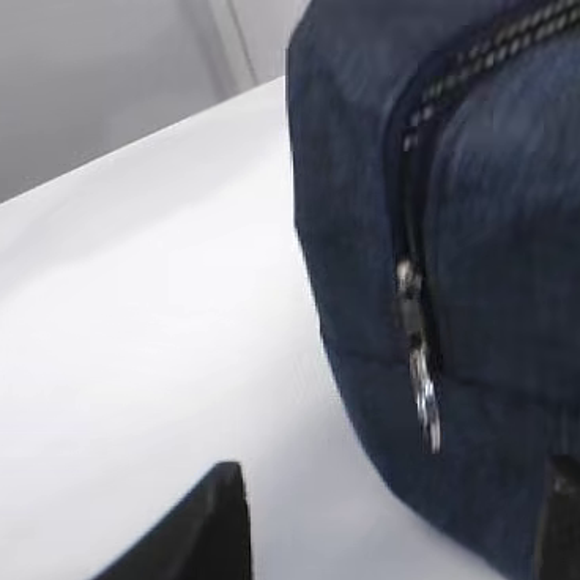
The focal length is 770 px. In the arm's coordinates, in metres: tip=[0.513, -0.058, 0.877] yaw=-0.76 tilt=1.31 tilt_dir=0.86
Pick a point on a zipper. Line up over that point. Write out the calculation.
Zipper: pixel (416, 237)
Going straight down, the gripper lands: below the picture
Error right in the picture ≈ 0.008 m
Error up in the picture ≈ 0.080 m
Picture right, in the arm's axes = (cos(yaw), sin(yaw)) = (cos(-0.76), sin(-0.76)) = (0.725, -0.689)
Picture up, in the arm's axes = (-sin(yaw), cos(yaw)) = (0.689, 0.725)
Move = error right · picture right + error up · picture up = 0.008 · (0.725, -0.689) + 0.080 · (0.689, 0.725) = (0.061, 0.052) m
New position = tip + move = (0.513, -0.058) + (0.061, 0.052) = (0.574, -0.006) m
Distance to move = √(0.061² + 0.052²) = 0.080 m
Lined up before moving (within 0.02 m)? 0.080 ≥ 0.02, so no
